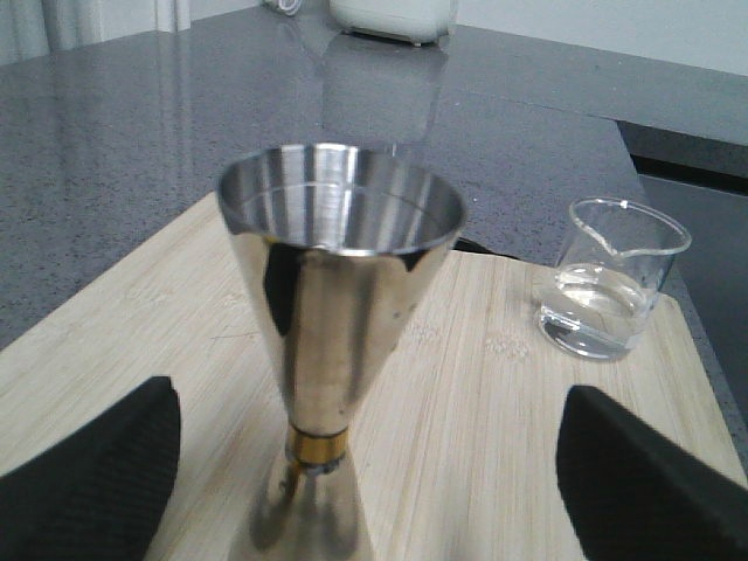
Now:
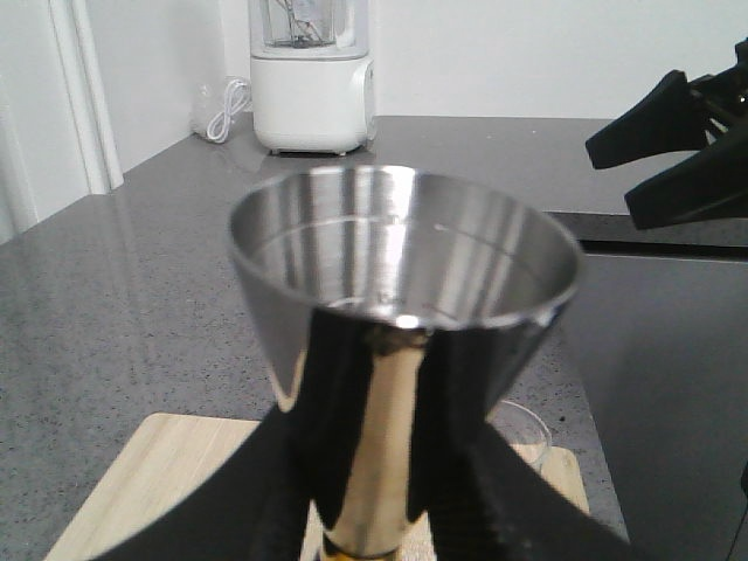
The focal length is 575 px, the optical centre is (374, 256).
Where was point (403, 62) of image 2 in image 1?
out of view
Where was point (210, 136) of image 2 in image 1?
[282, 6]
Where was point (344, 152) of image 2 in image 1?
[419, 42]
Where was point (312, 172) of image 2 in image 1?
moved
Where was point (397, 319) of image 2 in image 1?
moved
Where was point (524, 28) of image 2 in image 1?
out of view
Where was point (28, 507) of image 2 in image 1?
[84, 246]
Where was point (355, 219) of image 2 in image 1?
moved
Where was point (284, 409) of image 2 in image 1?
on the gripper
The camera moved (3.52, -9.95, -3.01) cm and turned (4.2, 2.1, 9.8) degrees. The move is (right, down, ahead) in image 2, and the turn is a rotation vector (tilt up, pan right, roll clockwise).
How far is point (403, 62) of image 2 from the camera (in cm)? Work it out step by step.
Match in image 1: out of view, so can't triangulate
Depth by eye ≈ 120.4 cm
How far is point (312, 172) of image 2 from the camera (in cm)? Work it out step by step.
Match in image 1: it moved, so can't triangulate
Depth by eye ≈ 9.2 cm
